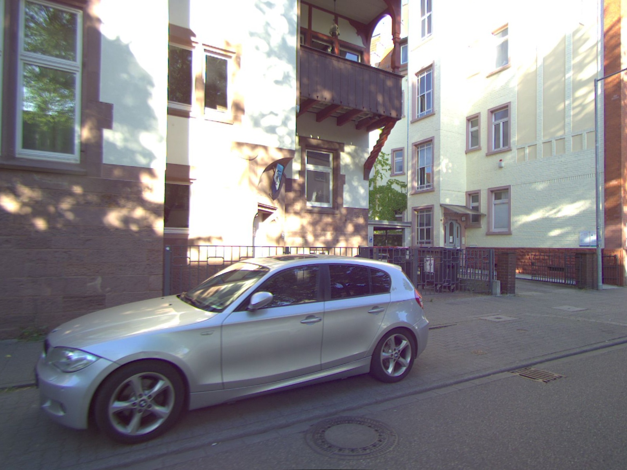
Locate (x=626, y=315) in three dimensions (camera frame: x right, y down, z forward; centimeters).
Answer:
(677, 166, 801)

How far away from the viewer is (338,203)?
1252 cm

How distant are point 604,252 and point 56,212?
1764 cm

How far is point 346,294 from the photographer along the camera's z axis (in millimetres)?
4474

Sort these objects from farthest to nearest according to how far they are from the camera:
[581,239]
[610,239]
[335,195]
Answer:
[581,239], [610,239], [335,195]

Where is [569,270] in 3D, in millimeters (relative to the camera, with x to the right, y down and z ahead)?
(10944, 1456, 15944)

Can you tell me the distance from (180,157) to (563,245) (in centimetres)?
1571

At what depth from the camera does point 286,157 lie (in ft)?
32.7

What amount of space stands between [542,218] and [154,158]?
54.6 feet

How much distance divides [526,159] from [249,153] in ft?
47.5

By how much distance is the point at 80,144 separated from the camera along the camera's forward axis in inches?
242

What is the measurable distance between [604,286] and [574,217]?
4033 millimetres

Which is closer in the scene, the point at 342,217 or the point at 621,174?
the point at 342,217

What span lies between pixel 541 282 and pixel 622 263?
3973 millimetres

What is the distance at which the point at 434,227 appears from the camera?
66.2 feet

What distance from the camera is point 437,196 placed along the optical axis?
65.8ft

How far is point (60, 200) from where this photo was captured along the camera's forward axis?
6.08m

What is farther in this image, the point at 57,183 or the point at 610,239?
the point at 610,239

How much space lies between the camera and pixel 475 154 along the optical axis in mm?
20341

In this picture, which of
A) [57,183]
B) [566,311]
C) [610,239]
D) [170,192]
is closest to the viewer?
[57,183]

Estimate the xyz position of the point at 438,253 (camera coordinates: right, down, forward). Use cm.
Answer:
(326, 45, 989)

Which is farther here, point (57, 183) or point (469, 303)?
point (469, 303)

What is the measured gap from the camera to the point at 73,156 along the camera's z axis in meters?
6.33
